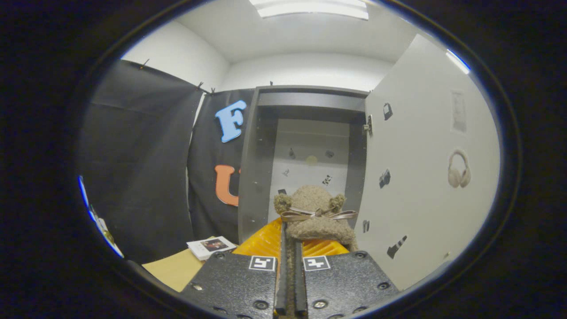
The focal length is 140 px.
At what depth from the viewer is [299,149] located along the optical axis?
64.7cm

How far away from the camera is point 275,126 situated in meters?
0.63

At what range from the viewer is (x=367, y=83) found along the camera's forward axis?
1006mm

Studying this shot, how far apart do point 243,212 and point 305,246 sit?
1.159ft

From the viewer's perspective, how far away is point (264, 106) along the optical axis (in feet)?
1.43

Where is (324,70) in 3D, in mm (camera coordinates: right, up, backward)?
(389, 1093, -1174)

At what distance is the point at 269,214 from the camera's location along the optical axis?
2.039 feet

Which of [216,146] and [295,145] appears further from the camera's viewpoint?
[216,146]

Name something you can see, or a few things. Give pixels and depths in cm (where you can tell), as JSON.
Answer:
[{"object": "small booklet", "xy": [211, 246], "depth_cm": 56.3}, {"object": "cabinet", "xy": [252, 177], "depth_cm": 44.8}, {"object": "thin ribbon bow", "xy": [316, 214], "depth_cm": 11.6}, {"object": "door", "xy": [425, 177]}, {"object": "ceiling light", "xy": [310, 8]}]

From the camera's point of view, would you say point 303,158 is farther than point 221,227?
No

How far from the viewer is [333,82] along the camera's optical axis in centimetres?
111.9

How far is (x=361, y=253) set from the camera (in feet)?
0.20

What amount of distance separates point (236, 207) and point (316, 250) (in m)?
0.88

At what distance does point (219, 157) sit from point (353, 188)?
32.53 inches

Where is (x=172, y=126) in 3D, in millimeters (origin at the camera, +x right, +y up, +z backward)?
(-797, 271, -719)

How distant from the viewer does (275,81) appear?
1282 mm

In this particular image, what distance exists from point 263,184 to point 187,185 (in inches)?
30.00

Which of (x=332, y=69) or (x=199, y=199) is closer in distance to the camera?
(x=199, y=199)
